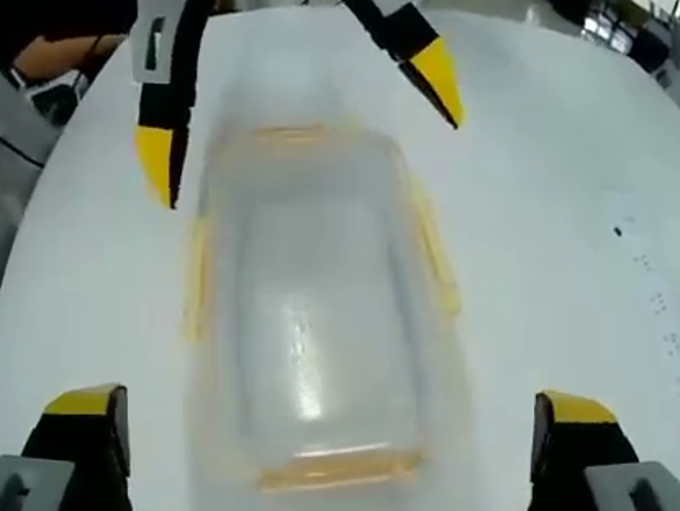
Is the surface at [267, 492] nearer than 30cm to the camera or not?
Yes.
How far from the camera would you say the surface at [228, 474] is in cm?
16.2cm.
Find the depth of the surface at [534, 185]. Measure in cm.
28.2cm.
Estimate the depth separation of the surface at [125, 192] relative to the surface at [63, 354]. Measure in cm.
7.4cm.
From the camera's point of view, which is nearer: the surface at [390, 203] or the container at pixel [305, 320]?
The container at pixel [305, 320].
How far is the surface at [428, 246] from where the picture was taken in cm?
24.3cm.
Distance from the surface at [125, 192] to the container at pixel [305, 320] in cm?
19.7cm.
